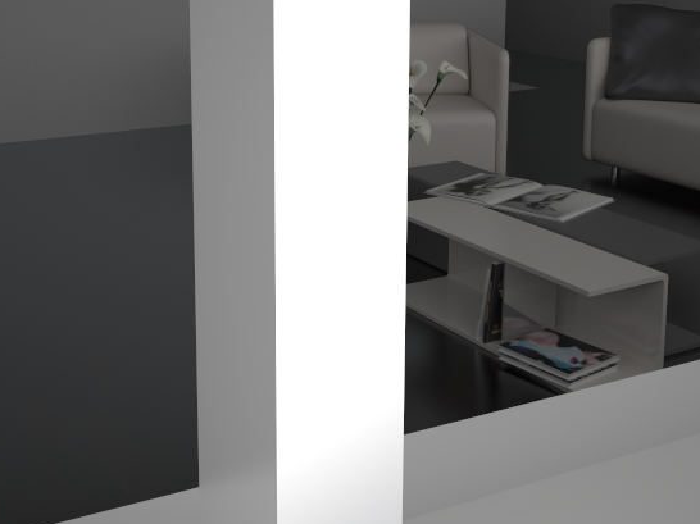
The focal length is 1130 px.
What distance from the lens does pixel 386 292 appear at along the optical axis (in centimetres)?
63

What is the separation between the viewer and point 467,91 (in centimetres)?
564

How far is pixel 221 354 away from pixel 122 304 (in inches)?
127

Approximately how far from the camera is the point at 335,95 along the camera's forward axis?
58 centimetres

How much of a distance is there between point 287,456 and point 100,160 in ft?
17.5

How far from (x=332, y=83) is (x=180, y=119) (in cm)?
620

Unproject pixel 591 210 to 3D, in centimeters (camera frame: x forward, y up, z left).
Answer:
(384, 18, -80)

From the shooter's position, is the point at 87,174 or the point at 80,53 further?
the point at 80,53

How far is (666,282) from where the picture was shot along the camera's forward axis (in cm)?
325

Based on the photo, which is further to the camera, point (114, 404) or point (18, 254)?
point (18, 254)

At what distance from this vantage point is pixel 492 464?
103 cm

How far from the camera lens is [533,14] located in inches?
375

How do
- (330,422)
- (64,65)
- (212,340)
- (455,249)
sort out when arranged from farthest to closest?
(64,65) > (455,249) > (212,340) > (330,422)

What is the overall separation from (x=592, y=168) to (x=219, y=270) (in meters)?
5.25

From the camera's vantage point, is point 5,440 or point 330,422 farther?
point 5,440

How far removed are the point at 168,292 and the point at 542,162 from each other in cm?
257

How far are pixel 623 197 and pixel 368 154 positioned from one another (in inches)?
188

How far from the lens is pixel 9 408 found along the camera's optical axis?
3078 mm

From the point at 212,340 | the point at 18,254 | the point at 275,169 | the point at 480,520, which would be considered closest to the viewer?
the point at 275,169

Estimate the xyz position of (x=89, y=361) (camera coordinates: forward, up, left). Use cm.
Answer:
(338, -29, 77)

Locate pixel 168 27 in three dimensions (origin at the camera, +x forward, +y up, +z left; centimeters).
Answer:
(644, 136, 106)

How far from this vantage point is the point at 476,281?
156 inches

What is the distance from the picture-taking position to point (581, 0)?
29.5ft
